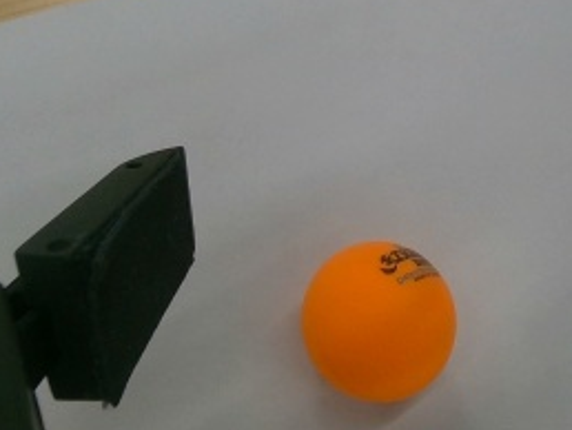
I need the actual distance from the white table sheet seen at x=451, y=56 to the orange ball seen at x=380, y=320, not the on-screen one. Give it in centimetres. A rough figure will do. Just the number.
13
Looking at the picture, what's the actual width of the orange ball (centimetres)? A rough figure will do. Just the number.
4
Please identify which of the white table sheet and the orange ball is nearest the camera.
orange ball
